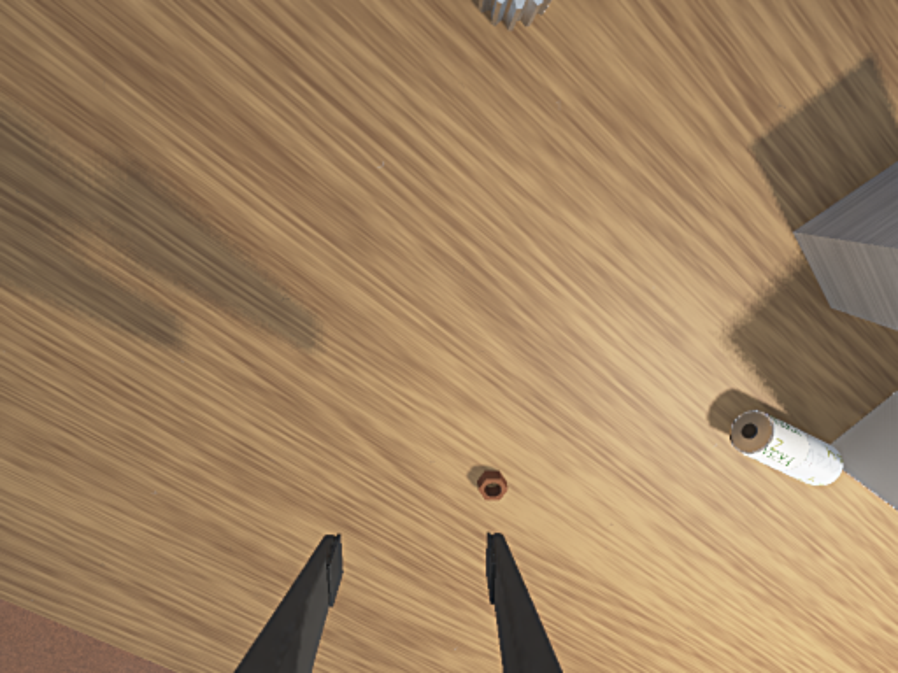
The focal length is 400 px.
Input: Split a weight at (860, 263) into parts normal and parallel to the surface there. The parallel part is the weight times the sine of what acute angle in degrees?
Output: 90
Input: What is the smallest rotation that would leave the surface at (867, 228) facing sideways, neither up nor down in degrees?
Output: 0
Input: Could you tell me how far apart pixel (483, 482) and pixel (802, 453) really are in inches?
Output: 7
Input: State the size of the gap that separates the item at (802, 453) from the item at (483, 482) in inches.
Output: 5
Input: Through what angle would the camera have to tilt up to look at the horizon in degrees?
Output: 68
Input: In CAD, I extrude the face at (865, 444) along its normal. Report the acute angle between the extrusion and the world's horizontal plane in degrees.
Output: 0
